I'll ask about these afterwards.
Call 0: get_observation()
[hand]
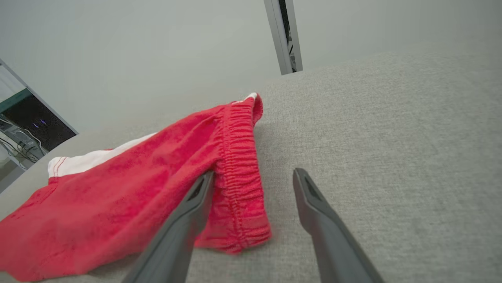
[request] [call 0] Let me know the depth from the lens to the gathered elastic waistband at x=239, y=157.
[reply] 11.1 centimetres
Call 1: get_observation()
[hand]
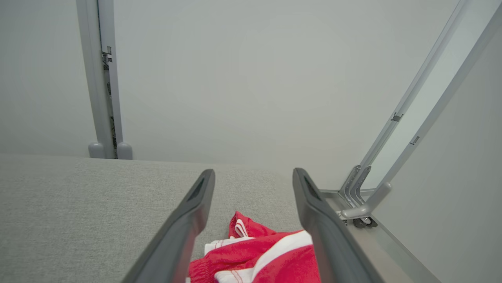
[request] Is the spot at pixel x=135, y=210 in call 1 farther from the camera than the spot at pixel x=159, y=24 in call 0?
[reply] no
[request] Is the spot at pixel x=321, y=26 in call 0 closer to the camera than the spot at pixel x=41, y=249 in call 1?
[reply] no
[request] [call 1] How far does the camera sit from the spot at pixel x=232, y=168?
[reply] 39.6 centimetres
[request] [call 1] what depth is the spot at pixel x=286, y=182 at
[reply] 40.0 centimetres
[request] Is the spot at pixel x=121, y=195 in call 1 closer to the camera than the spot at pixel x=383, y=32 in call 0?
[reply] yes
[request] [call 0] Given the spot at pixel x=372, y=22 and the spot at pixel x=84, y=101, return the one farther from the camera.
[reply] the spot at pixel x=84, y=101
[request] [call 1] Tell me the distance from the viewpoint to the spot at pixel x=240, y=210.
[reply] 29.6 centimetres
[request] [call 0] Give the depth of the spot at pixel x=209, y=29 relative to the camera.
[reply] 53.2 centimetres
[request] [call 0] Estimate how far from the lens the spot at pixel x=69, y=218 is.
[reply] 15.1 centimetres
